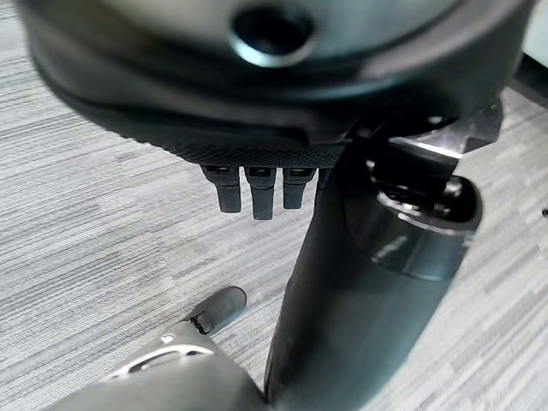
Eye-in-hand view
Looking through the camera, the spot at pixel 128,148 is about 55.1 cm away.
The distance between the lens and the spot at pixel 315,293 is 6.9 cm.
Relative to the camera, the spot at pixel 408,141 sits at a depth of 5.8 cm.
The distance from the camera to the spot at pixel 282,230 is 61.3 cm.
